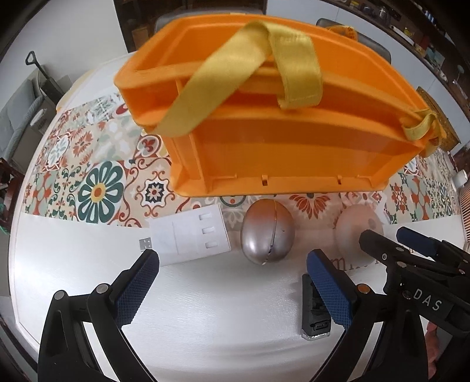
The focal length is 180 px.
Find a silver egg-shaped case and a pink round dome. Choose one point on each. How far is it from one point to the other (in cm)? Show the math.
Silver egg-shaped case: at (267, 231), depth ≈ 15.6 cm
Pink round dome: at (358, 226), depth ≈ 15.5 cm
Offset in the image plane ≈ 10.1 cm
Depth offset = 15.6 - 15.5 = 0.1 cm
Straight-line distance = √(offset in the image plane² + depth offset²) = √(10.1² + 0.1²) = 10.1 cm
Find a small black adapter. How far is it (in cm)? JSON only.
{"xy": [316, 311], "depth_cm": 13.5}
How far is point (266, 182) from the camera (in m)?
0.190
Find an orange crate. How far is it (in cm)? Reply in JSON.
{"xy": [281, 146], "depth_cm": 14.0}
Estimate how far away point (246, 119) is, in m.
0.092
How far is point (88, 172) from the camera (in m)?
0.211
